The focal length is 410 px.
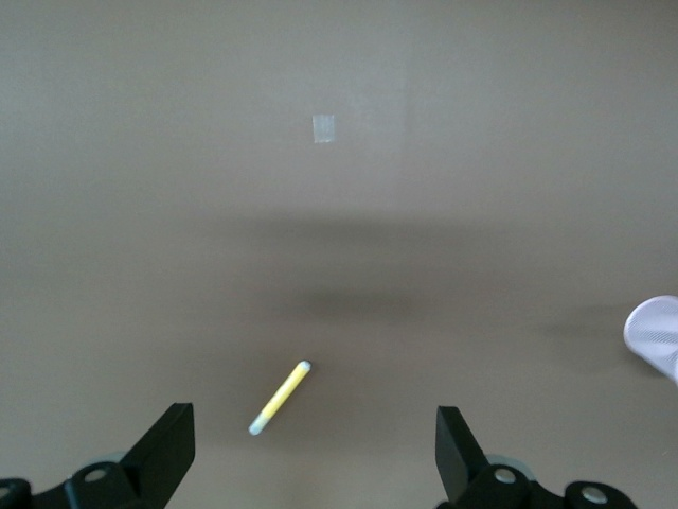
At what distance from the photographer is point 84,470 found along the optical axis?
0.10 metres

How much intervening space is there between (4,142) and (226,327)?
1.136 feet

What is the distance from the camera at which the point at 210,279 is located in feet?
1.72

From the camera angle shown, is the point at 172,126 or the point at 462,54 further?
the point at 172,126

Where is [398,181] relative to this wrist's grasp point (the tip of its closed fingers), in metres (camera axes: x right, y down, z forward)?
(0.076, -0.152, 0.315)

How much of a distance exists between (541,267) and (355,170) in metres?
0.25

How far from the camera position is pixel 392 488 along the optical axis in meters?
0.59

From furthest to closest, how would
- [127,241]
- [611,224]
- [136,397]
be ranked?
[136,397] > [127,241] > [611,224]

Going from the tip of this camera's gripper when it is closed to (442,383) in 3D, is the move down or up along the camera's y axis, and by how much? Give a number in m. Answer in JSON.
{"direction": "down", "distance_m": 0.102}

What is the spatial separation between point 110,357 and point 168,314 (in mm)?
112

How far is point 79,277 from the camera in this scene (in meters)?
0.53

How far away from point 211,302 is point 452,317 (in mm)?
310

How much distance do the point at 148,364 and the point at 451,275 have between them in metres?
0.42

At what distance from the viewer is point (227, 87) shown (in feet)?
1.52

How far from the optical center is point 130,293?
53.4 centimetres

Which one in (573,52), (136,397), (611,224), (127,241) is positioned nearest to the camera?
(573,52)

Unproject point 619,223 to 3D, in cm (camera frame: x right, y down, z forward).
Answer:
(32.4, -4.2, 47.6)

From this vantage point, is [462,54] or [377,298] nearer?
[462,54]

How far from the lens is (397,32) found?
1.438 feet

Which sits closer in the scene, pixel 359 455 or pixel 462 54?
pixel 462 54

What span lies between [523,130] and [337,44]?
0.747 ft

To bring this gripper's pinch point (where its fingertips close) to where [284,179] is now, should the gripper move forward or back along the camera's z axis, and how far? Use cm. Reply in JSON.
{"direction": "forward", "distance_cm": 32.1}

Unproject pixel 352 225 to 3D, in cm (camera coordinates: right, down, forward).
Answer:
(1.2, -4.1, 49.5)

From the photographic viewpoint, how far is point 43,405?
0.59 metres

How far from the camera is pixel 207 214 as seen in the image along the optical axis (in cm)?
50.1

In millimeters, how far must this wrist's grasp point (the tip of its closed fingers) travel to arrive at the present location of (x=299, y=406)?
426

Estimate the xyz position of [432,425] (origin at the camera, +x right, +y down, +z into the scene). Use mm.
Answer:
(124, 228, 559)
